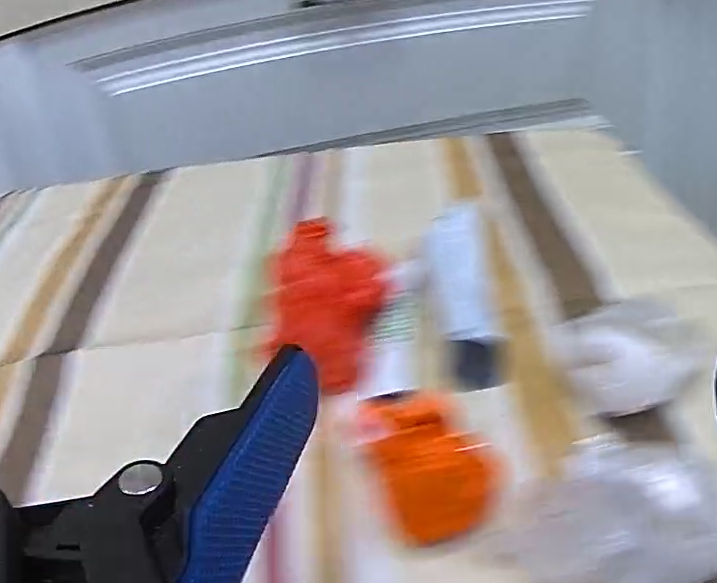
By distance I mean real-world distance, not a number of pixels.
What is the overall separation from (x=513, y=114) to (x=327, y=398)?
22.70 inches

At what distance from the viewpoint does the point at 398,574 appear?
0.651 feet

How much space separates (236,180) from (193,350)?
0.603ft

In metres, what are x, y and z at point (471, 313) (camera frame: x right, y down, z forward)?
(0.047, 0.009, 0.257)

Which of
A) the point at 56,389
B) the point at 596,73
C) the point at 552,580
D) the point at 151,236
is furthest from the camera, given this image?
the point at 596,73

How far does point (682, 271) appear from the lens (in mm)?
290

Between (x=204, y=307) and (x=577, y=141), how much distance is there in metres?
0.29

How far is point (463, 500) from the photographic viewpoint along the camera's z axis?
19.1 centimetres

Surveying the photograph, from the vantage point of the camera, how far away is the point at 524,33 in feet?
2.21

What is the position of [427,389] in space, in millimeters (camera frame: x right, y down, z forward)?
(29, 42, 264)

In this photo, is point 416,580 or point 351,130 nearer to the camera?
point 416,580

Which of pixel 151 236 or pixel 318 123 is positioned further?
pixel 318 123

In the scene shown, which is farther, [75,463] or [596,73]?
[596,73]

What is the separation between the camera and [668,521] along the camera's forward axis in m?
0.16

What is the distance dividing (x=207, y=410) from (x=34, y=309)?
16.8 cm

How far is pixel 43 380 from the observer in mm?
305

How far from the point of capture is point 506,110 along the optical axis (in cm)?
73.2

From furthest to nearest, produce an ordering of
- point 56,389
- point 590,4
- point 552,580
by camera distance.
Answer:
point 590,4 → point 56,389 → point 552,580

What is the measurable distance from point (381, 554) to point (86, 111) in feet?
2.07

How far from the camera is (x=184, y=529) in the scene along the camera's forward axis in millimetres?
80

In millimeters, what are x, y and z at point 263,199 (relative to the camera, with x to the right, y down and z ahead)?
(-67, -62, 424)

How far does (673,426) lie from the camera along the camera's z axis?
0.718 ft

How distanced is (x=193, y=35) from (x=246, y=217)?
13.13 inches
